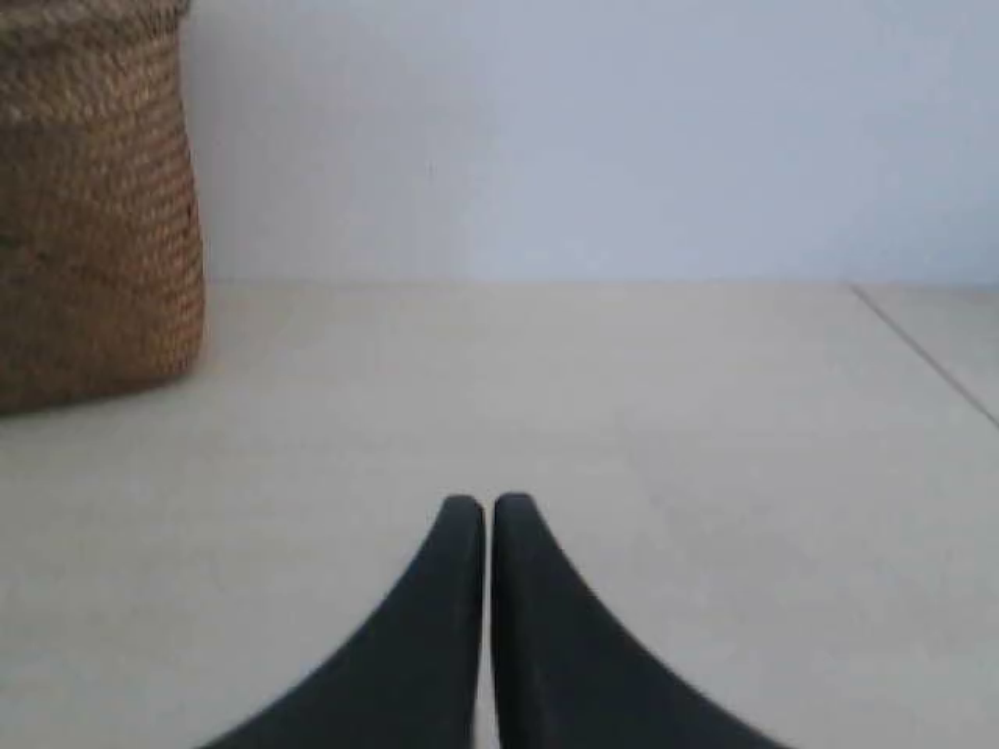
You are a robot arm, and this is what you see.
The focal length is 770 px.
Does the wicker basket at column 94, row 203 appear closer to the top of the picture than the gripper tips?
Yes
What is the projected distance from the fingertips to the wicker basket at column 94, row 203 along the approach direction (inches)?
Approximately 14 inches
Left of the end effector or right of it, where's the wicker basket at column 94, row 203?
Left
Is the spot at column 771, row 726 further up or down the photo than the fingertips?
Down
